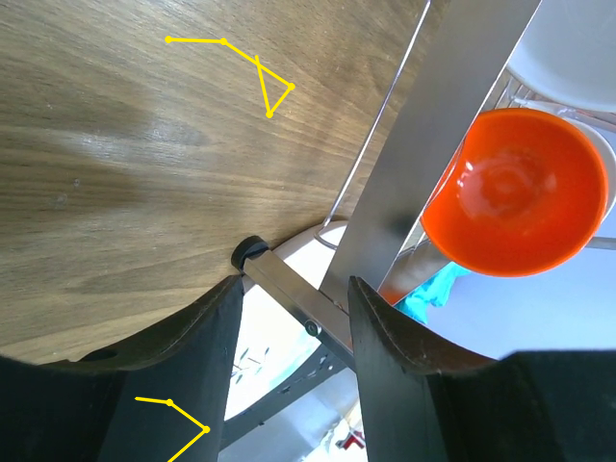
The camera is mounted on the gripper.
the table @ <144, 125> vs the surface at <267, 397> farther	The surface at <267, 397>.
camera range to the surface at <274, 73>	16.2 cm.
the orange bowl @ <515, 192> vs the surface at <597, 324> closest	The orange bowl @ <515, 192>.
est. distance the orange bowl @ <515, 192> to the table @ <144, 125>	23.1 cm.
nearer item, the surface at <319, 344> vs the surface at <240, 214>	The surface at <240, 214>.
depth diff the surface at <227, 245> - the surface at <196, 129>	6.0 cm.
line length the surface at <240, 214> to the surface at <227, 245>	2.1 cm.
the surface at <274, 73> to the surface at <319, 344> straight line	30.8 cm.
